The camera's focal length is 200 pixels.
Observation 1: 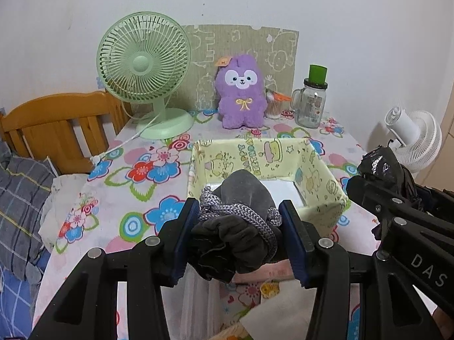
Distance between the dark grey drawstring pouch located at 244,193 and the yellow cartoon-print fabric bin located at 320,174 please Just about 0.213 m.
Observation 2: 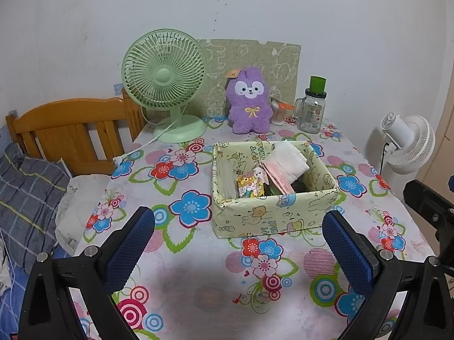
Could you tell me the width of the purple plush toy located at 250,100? Looks like 0.130 m.
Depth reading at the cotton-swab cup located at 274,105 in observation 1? 0.602 m from the camera.
